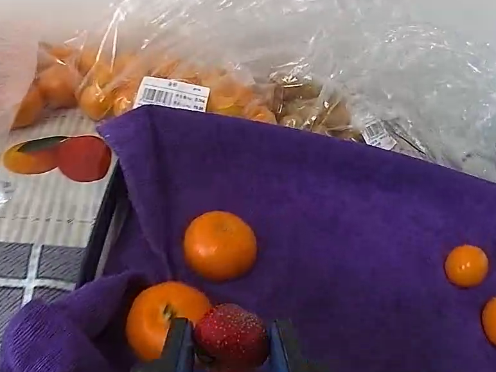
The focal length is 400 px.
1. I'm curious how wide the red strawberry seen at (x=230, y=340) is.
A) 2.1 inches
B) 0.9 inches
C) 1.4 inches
B
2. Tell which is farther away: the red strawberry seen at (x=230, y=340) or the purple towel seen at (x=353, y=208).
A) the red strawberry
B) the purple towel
B
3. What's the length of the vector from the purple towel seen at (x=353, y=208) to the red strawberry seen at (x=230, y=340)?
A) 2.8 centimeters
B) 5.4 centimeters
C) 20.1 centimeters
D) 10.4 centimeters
C
